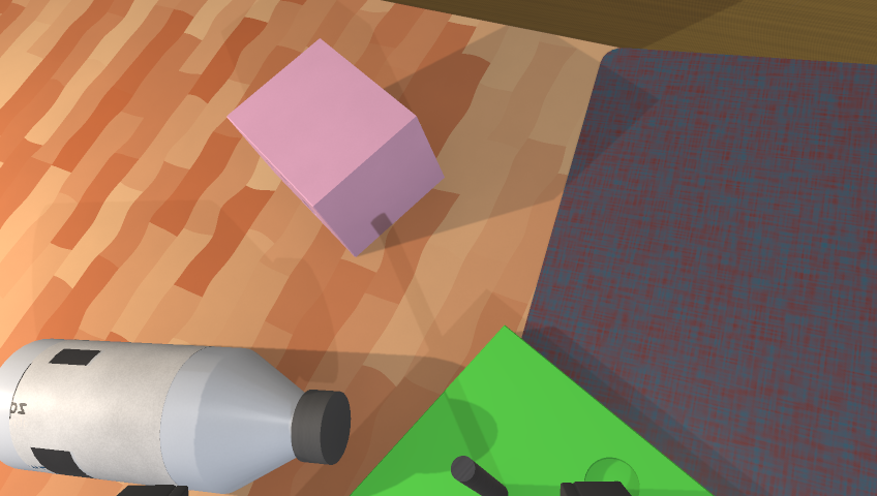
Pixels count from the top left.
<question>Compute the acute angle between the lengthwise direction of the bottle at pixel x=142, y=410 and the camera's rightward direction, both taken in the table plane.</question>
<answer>8 degrees</answer>
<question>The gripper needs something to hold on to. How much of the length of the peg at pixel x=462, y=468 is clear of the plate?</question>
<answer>6 cm</answer>
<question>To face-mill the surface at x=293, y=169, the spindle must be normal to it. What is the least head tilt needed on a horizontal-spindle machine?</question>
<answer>90 degrees</answer>
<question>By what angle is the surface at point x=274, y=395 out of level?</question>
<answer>42 degrees</answer>
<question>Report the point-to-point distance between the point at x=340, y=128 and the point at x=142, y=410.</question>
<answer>15 cm</answer>
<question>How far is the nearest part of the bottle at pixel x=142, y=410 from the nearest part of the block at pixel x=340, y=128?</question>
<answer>7 cm</answer>
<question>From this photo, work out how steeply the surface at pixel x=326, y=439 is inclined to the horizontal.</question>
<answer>90 degrees</answer>
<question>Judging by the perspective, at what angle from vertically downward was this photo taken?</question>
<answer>31 degrees</answer>
